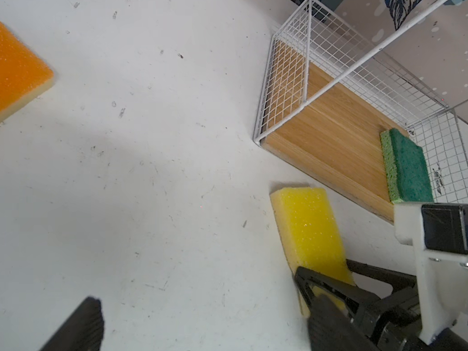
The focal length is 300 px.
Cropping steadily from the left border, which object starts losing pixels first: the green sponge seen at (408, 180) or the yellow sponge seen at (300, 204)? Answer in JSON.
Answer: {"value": "the yellow sponge"}
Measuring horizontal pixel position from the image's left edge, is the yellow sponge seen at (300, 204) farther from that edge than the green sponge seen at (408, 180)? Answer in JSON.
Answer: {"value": "no"}
